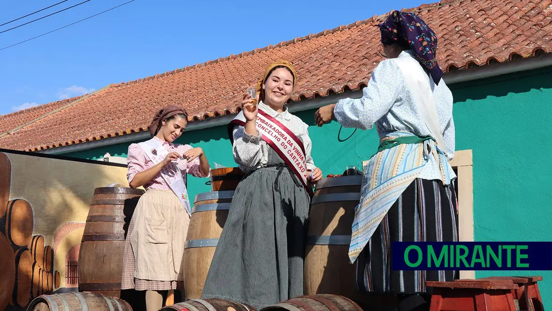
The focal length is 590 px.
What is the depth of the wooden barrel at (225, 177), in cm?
410.5
